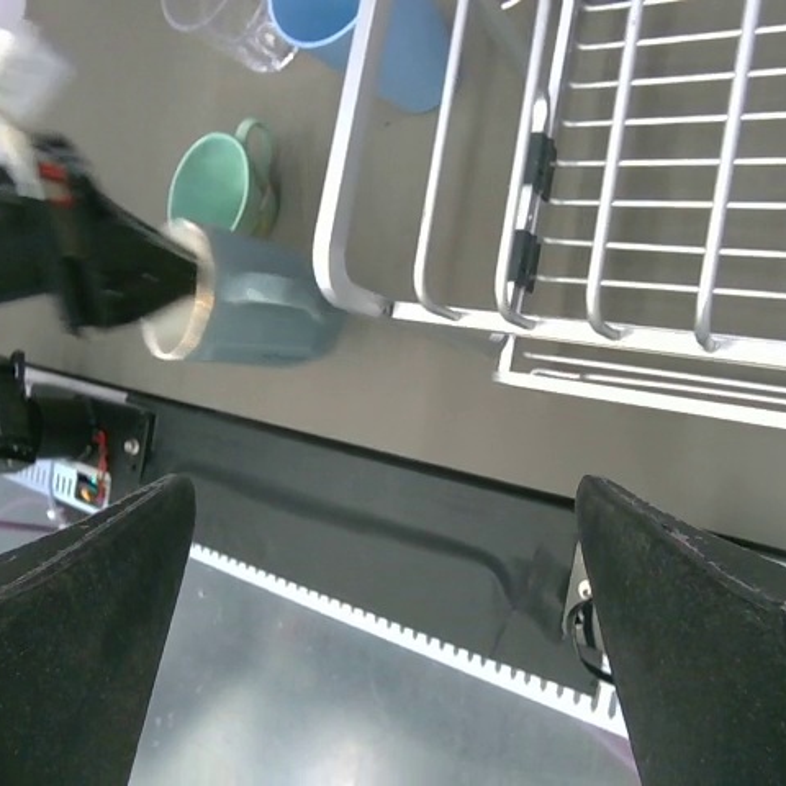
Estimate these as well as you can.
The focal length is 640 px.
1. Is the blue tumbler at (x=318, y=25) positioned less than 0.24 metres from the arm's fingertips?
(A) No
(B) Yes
A
